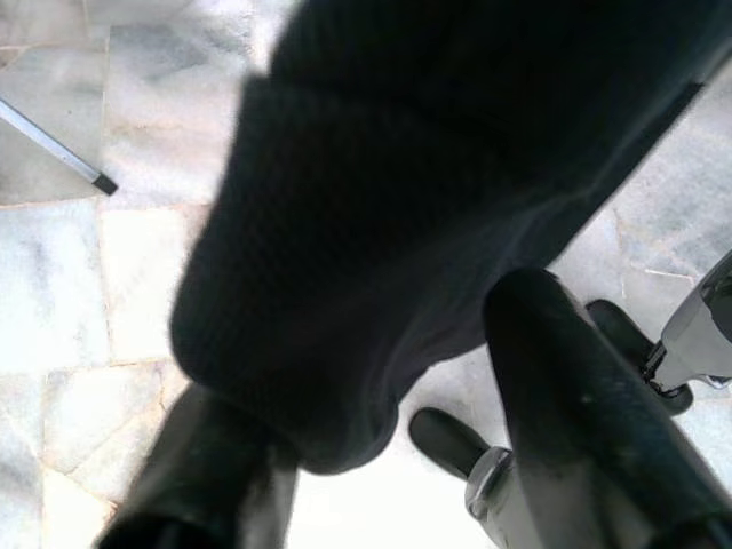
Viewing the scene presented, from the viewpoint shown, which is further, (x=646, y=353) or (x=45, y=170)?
(x=45, y=170)

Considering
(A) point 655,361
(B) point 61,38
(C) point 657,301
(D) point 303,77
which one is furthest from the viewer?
(B) point 61,38

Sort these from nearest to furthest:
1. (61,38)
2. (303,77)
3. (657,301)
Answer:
(303,77), (657,301), (61,38)

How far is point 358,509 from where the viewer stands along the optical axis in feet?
2.12

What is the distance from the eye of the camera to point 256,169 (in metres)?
0.06

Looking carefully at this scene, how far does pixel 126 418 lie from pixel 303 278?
75.4cm

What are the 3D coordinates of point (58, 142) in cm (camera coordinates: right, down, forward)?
(-48.9, -21.3, 71.9)

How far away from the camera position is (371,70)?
5.6cm

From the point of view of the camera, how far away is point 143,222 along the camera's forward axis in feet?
2.46

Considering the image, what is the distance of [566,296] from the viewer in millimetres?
85

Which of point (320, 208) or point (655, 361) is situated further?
point (655, 361)

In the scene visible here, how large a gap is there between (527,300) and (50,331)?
835mm

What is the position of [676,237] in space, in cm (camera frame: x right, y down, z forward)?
(49.0, -6.1, 71.2)

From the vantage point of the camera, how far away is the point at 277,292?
68mm

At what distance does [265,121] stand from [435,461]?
2.152ft

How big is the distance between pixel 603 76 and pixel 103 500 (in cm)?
82.8

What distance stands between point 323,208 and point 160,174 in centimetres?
79.7

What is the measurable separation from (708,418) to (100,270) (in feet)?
3.15

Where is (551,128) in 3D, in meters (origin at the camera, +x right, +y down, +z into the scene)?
(0.025, -0.020, 0.062)

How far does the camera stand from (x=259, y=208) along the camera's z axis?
0.06 metres

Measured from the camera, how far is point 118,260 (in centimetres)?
74.1

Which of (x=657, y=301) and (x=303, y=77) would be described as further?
(x=657, y=301)

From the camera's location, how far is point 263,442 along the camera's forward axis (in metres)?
0.07
